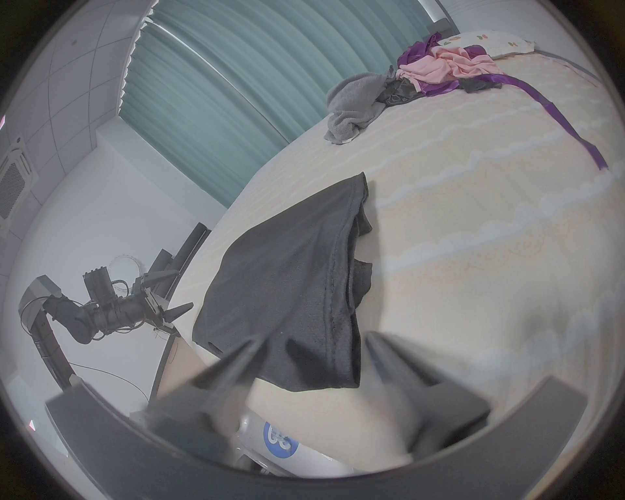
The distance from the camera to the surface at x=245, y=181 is two hundred eight centimetres.
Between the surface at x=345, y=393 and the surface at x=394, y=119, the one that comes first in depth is the surface at x=345, y=393.
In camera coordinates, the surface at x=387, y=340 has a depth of nine centimetres.
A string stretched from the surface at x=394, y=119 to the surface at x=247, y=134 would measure one hundred eighty-two centimetres.
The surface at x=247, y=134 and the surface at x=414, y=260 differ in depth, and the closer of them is the surface at x=414, y=260.
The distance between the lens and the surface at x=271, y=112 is one hundred thirty centimetres.
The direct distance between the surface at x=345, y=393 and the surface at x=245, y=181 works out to two hundred forty-two centimetres.
